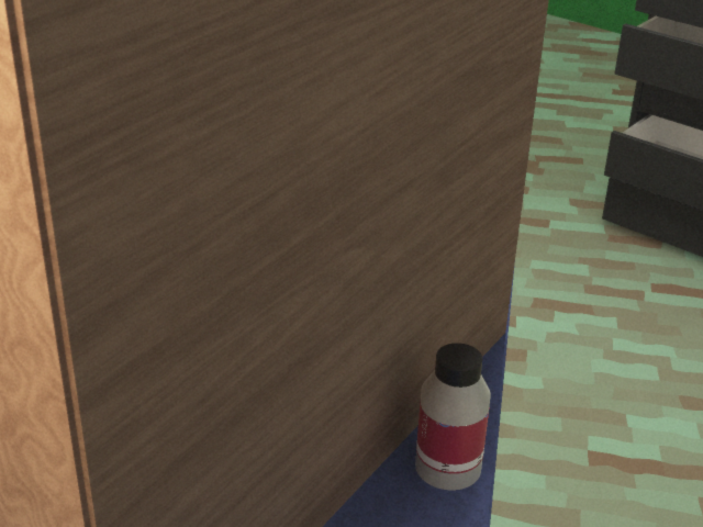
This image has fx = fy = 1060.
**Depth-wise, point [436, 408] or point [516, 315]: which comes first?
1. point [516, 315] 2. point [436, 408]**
2

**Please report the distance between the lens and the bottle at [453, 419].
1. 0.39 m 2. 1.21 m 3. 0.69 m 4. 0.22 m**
3

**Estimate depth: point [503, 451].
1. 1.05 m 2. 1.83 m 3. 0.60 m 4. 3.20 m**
2

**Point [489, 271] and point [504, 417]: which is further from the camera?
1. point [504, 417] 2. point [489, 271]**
1

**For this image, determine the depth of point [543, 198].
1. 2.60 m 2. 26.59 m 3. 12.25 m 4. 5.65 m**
1

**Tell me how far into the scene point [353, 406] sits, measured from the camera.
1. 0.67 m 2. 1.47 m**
1

